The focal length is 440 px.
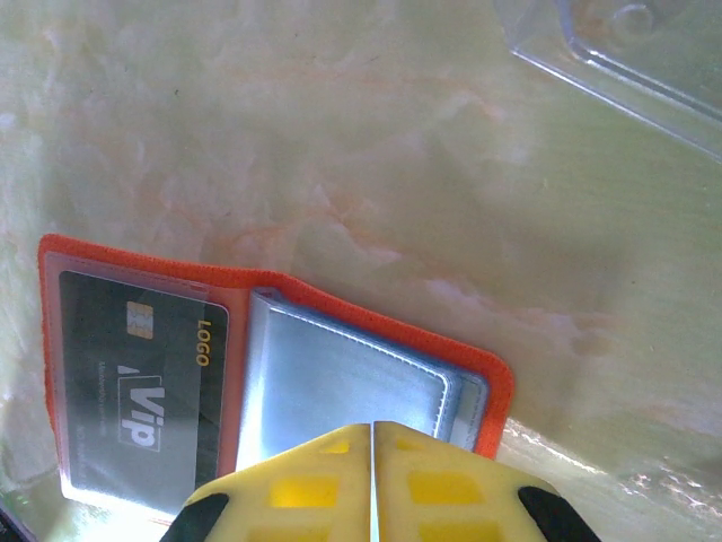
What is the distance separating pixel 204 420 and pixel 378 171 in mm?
96

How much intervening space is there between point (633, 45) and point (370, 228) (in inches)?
2.58

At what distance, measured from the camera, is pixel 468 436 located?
0.10m

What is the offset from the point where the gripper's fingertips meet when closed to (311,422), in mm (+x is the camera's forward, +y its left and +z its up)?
(32, 17, -6)

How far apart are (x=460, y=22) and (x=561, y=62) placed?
0.02m

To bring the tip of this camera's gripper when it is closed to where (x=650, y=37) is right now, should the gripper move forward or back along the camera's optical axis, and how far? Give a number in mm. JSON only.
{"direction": "back", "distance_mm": 17}

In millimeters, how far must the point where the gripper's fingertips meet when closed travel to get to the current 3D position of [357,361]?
26

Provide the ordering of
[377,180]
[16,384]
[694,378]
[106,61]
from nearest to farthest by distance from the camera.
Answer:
1. [694,378]
2. [377,180]
3. [106,61]
4. [16,384]

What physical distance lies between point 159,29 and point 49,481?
271mm

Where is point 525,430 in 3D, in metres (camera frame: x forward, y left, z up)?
(0.101, -0.037, -0.037)

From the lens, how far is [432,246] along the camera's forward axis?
0.345 feet

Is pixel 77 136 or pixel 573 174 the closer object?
pixel 573 174

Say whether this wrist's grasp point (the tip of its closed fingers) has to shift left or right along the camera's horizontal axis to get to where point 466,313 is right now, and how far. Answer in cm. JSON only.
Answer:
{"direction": "right", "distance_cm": 2.2}

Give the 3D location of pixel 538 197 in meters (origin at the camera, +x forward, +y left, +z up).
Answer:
(0.090, -0.036, 0.015)

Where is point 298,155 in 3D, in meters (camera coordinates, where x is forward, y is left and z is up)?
(0.121, 0.018, 0.032)

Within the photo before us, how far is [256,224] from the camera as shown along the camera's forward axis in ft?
0.44

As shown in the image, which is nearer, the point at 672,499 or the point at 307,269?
the point at 672,499

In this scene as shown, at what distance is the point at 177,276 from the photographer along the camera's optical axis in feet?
0.43

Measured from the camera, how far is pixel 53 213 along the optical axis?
7.85 inches

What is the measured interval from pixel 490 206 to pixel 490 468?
0.05 metres

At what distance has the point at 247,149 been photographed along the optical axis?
0.13m

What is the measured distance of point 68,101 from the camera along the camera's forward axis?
176 millimetres

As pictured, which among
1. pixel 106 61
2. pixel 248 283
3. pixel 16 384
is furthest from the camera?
pixel 16 384

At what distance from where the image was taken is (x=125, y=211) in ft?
0.55

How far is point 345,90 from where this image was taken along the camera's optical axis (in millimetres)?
110

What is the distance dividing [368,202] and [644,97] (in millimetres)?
61

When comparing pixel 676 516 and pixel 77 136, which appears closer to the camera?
pixel 676 516
